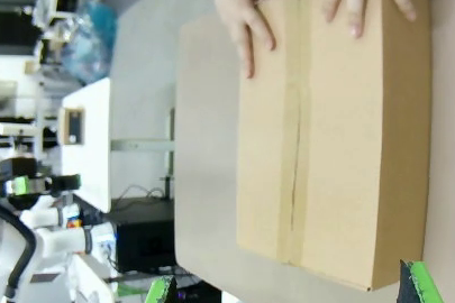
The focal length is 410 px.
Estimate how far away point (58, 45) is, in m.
4.166
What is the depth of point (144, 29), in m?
3.226
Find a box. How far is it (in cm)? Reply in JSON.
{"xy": [335, 104], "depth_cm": 43.9}
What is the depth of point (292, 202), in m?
0.500
